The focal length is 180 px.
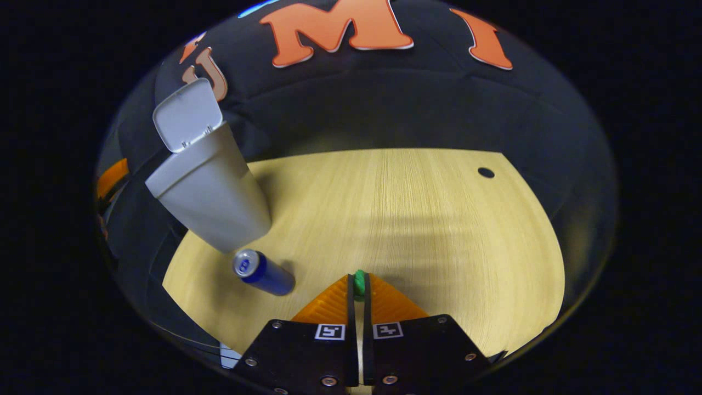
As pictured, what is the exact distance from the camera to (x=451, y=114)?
0.401 metres

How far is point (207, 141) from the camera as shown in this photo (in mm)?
198

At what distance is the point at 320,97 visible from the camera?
419 millimetres

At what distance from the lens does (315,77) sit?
0.370m

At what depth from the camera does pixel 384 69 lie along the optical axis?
33.2 centimetres

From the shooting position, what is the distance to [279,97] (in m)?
0.414
